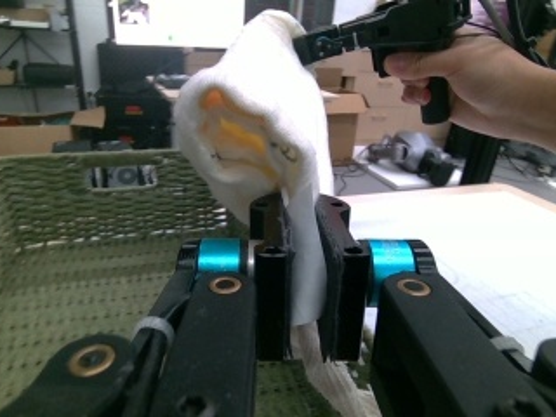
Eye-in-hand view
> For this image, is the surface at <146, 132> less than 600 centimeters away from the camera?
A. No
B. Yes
B
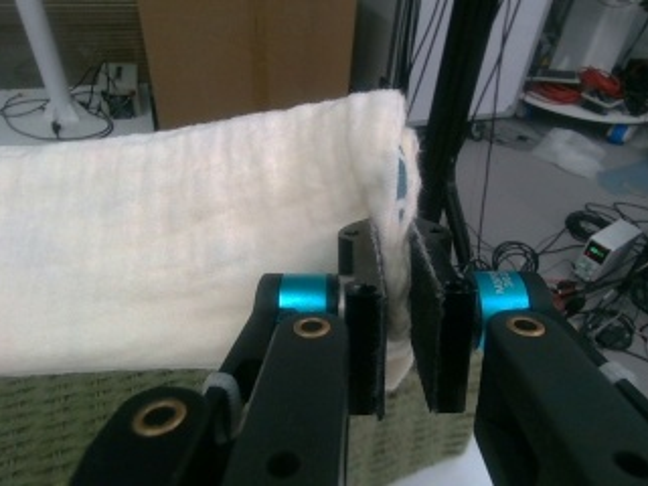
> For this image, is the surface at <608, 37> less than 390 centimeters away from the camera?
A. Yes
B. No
A
